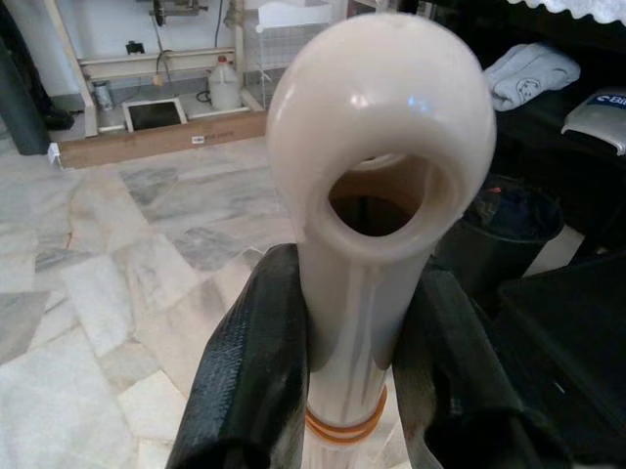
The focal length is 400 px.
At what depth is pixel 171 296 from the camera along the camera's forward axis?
3.484 ft

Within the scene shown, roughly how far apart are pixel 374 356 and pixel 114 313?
1082 mm

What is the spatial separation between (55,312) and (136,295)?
0.635 ft

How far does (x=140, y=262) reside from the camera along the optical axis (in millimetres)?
1156

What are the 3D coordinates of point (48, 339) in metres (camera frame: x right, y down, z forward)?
(-0.634, 0.253, 0.945)

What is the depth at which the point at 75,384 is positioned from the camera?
867 mm

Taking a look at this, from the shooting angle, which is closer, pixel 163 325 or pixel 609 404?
pixel 609 404

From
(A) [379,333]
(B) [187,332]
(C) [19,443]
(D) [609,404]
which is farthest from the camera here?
(B) [187,332]

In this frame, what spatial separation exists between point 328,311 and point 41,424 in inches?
39.14

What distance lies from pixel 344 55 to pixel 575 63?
1.198 m

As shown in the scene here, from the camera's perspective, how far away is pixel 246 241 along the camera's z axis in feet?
4.072

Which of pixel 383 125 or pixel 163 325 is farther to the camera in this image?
pixel 163 325

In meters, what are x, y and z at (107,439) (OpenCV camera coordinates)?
(-0.413, 0.409, 0.789)

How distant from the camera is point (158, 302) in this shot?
1043 mm

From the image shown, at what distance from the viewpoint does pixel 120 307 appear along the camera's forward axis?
40.42 inches

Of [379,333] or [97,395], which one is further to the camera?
[97,395]

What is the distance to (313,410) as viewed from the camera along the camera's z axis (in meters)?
0.099

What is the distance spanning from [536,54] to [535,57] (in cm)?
1.2

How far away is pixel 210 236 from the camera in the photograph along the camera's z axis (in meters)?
1.251

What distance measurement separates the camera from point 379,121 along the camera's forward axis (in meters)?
0.082

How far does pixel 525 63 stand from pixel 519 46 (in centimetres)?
7.4

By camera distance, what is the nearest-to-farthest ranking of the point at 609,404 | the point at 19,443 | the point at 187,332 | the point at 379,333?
the point at 379,333 < the point at 609,404 < the point at 19,443 < the point at 187,332

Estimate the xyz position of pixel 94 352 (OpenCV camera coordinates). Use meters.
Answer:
(-0.514, 0.277, 0.924)
